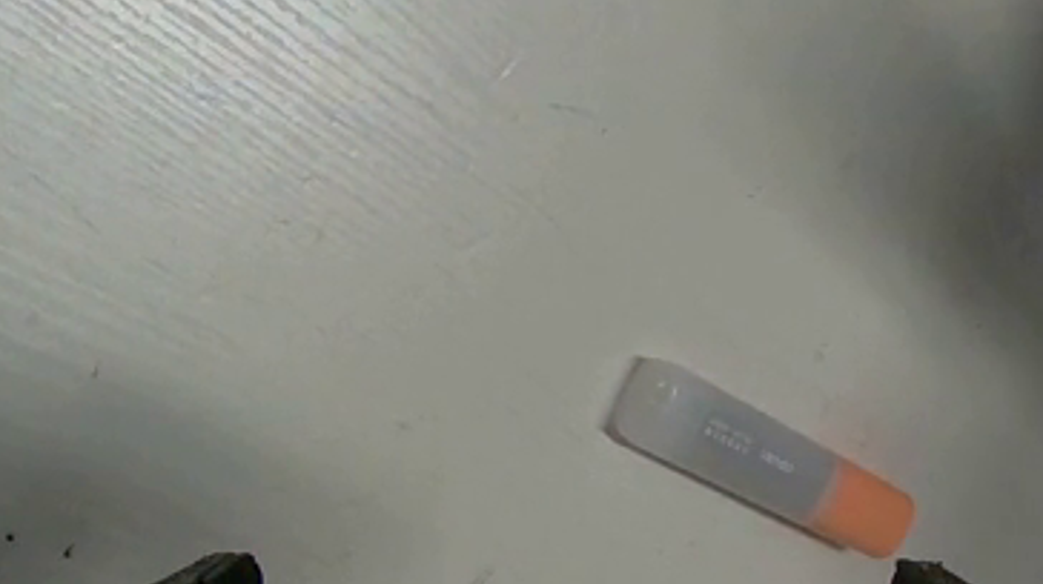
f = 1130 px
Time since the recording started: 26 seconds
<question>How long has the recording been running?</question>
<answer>26 seconds</answer>
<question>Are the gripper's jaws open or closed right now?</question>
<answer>The gripper is open, with its two tips far apart.</answer>
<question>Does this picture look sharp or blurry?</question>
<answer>Blurry</answer>
<question>I need the width of the orange marker near column 757, row 456.</question>
<answer>approximately 2.4 centimetres</answer>
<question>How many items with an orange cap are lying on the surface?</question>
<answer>Just one</answer>
